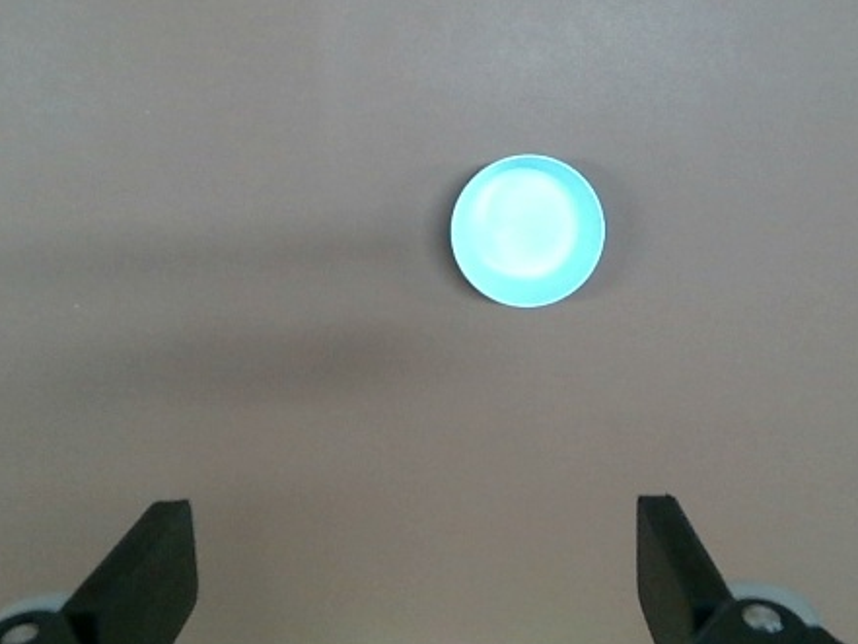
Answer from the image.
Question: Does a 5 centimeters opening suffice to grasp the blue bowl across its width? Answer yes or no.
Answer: no

